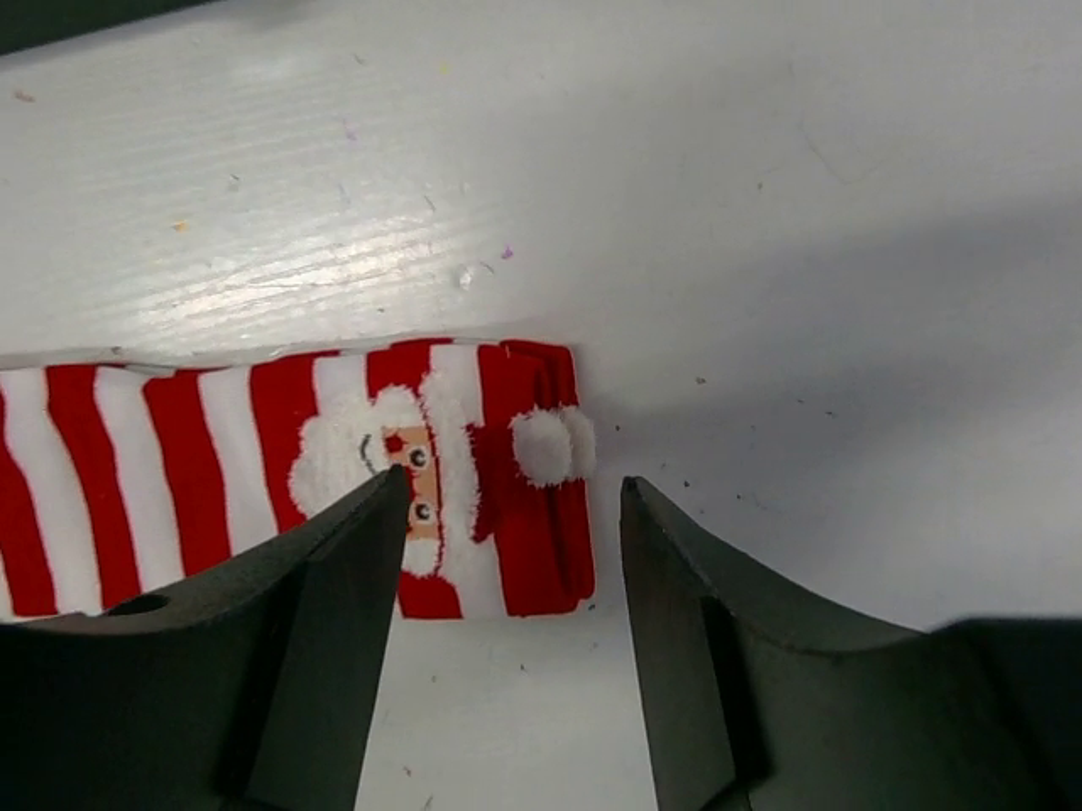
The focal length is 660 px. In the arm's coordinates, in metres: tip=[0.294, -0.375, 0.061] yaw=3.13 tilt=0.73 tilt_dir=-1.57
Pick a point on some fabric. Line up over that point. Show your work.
Fabric: pixel (141, 480)
Where the gripper would land: (516, 466)
Offset right in the image ≈ -0.102 m
Offset up in the image ≈ -0.007 m
Image right, in the arm's axes = (cos(yaw), sin(yaw)) = (cos(3.13), sin(3.13)) = (-1.000, 0.012)
Image up, in the arm's axes = (-sin(yaw), cos(yaw)) = (-0.012, -1.000)
Move = offset right * image right + offset up * image up = -0.102 * (-1.000, 0.012) + (-0.007) * (-0.012, -1.000) = (0.102, 0.006) m
New position = tip + move = (0.294, -0.375) + (0.102, 0.006) = (0.396, -0.369) m
Length of the move = sqrt(0.102^2 + 0.006^2) = 0.102 m
Lined up before moving (within 0.02 m)? 0.102 >= 0.02, so no
